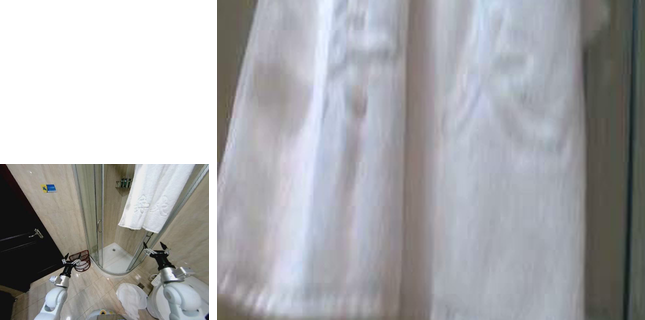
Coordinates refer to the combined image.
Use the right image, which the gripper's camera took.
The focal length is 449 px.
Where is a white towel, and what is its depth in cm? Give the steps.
Pixel: (399, 102)
Endpoints: (246, 47), (584, 125)
Size in the image = √((584 − 246)² + (125 − 47)²) = 347 px
Physical size ≈ 26.9 cm
Distance from the camera = focal length × physical size / size in the image = 449 × 26.9 / 347 = 34.8 cm
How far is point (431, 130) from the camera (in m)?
0.356
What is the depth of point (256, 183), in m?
0.372
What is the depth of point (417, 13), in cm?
36.1
